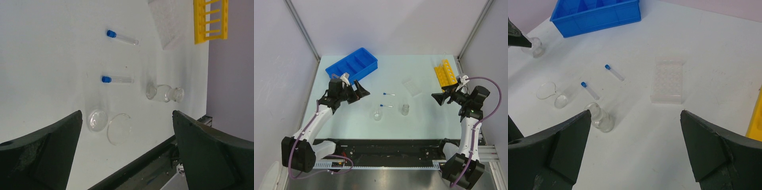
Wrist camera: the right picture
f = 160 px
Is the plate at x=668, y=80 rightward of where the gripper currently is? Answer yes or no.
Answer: yes
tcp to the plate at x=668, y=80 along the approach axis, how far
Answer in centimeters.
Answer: about 22.7cm
